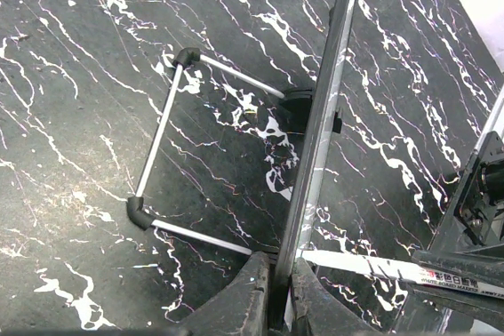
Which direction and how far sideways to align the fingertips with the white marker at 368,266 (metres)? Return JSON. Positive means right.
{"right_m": 0.046}
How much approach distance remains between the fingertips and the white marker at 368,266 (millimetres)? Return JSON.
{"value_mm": 25}
